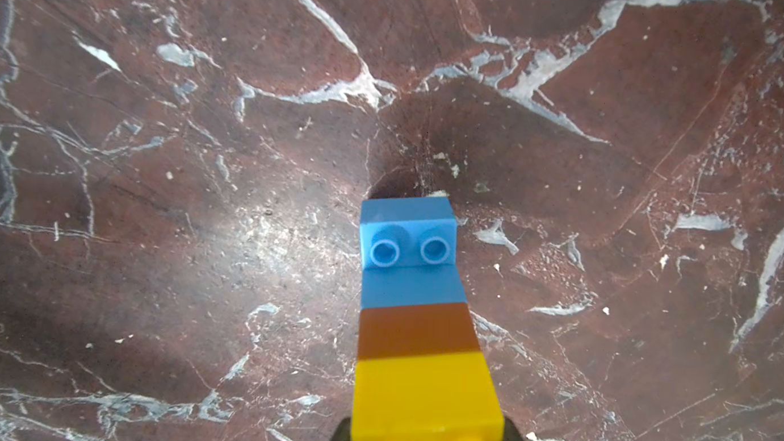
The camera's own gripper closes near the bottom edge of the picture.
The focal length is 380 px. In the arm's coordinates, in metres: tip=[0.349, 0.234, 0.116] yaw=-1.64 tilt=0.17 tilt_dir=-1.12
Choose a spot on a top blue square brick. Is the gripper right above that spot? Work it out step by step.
Top blue square brick: at (407, 227)
Going straight down, the gripper lands at: (426, 436)
Error right in the image ≈ 0.001 m
Error up in the image ≈ 0.034 m
Image right, in the arm's axes = (cos(yaw), sin(yaw)) = (cos(-1.64), sin(-1.64)) = (-0.069, -0.998)
Image up, in the arm's axes = (-sin(yaw), cos(yaw)) = (0.998, -0.069)
Move = error right × image right + error up × image up = 0.001 × (-0.069, -0.998) + 0.034 × (0.998, -0.069) = (0.034, -0.003) m
Goal = tip + move = (0.349, 0.234) + (0.034, -0.003) = (0.383, 0.231) m
Distance to move = √(0.034² + (-0.003)²) = 0.034 m
Lined up (within 0.02 m)? 0.034 ≥ 0.02, so no
